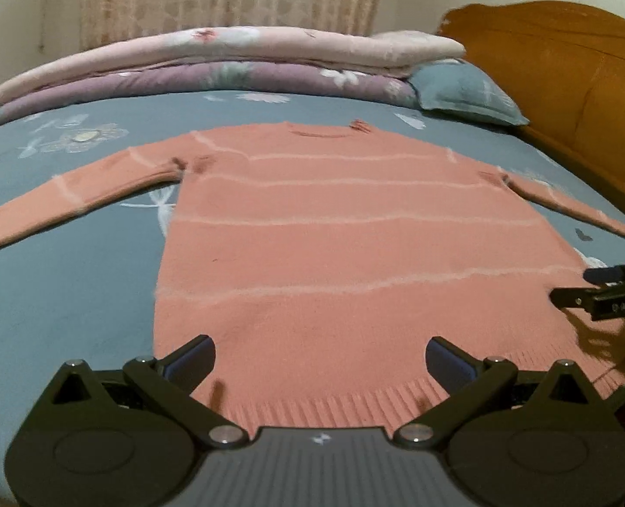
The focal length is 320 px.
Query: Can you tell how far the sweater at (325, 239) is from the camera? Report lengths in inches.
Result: Approximately 10.6 inches
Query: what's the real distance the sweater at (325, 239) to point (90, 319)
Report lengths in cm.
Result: Approximately 19.2 centimeters
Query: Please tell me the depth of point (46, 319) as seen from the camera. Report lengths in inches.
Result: Approximately 6.6 inches
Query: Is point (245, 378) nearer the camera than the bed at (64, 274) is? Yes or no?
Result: Yes
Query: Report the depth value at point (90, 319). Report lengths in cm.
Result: Approximately 17.6 centimeters
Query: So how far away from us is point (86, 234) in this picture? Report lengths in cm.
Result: Approximately 24.5 centimeters
